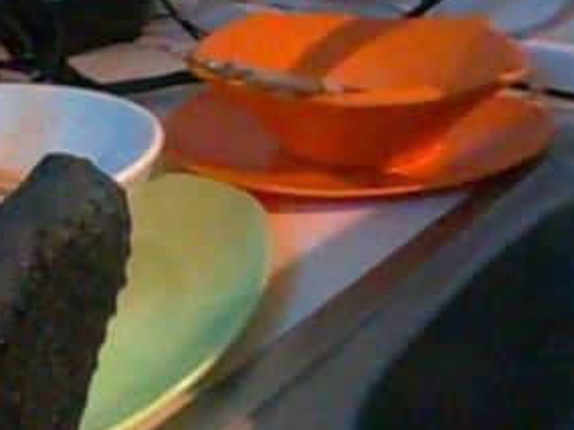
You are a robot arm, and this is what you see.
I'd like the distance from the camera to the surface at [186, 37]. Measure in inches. ~27.9 inches
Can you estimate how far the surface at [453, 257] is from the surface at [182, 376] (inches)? ~5.8 inches
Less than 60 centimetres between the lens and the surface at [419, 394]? Yes
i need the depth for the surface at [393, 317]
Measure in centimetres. ~30.7 centimetres
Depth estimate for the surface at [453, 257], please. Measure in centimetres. ~35.2 centimetres
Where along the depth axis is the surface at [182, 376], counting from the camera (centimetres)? ~25.4 centimetres
